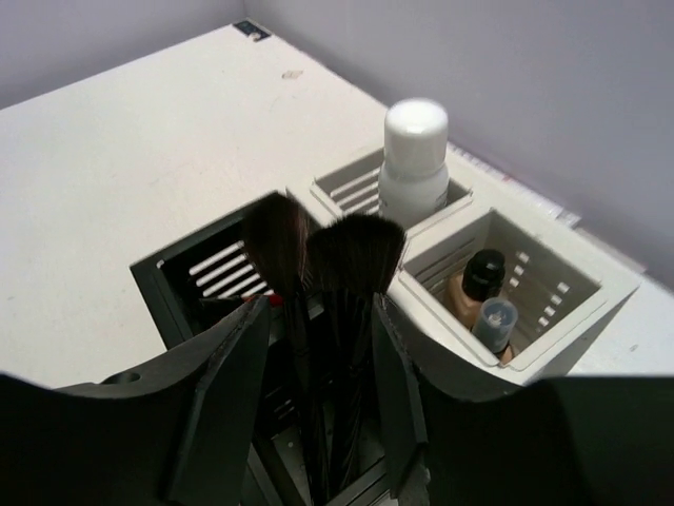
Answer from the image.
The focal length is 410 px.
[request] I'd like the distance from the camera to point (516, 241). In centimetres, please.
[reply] Maybe 24.7 centimetres.
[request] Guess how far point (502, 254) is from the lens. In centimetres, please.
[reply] About 23.8 centimetres.
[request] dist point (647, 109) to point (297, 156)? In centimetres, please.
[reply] They're about 35.3 centimetres apart.
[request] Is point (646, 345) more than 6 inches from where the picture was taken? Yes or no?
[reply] Yes
